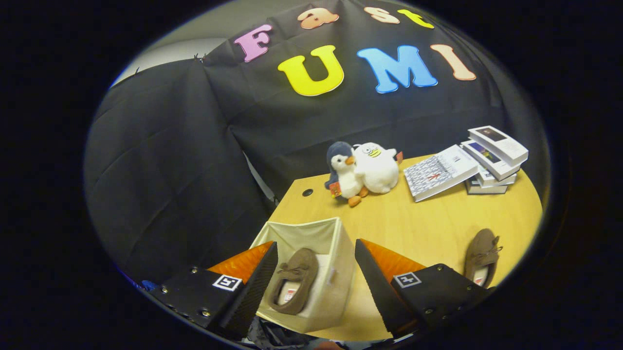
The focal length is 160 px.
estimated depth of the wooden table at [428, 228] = 33.6 cm
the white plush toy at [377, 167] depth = 49.3 cm
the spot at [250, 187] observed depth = 101.8 cm
